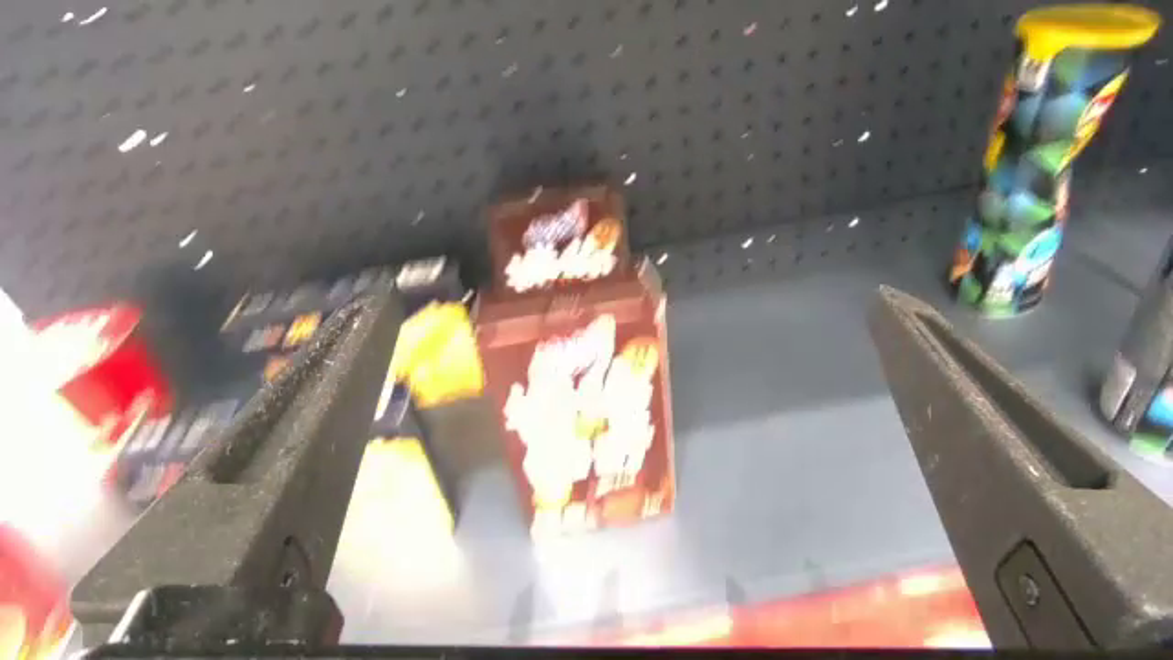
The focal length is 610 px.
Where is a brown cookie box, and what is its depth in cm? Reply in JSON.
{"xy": [609, 497], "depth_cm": 34.1}
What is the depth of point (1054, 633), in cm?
6.8
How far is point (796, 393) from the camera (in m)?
0.43
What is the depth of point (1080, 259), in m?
0.52
